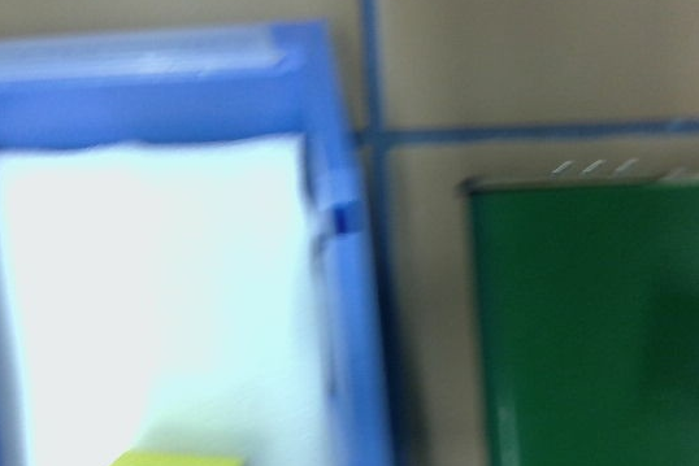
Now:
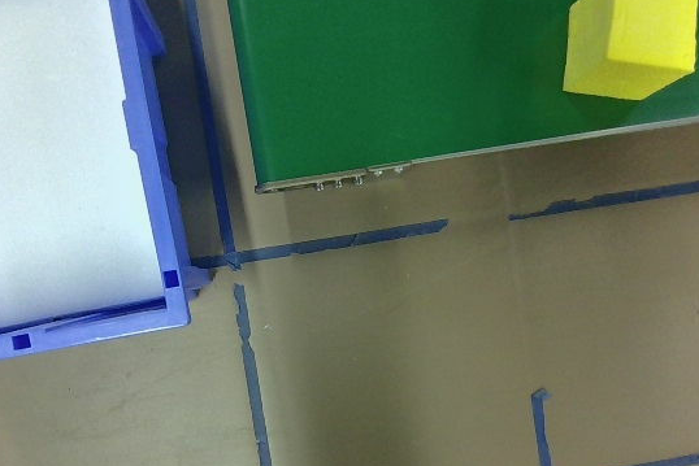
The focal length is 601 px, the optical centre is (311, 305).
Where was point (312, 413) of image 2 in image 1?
out of view
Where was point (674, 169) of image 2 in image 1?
out of view
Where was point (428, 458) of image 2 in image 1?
out of view
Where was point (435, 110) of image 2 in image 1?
out of view
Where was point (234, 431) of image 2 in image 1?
out of view
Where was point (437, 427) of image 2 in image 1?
out of view
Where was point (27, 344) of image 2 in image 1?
out of view
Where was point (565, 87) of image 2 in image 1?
out of view
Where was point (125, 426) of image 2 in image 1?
out of view
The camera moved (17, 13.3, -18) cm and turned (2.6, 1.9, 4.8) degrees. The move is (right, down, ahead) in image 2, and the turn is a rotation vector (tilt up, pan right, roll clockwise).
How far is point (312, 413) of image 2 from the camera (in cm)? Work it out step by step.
Match in image 1: out of view, so can't triangulate
Estimated depth ≈ 50.6 cm
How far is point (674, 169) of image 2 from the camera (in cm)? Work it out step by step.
Match in image 1: out of view, so can't triangulate
Estimated depth ≈ 50.5 cm
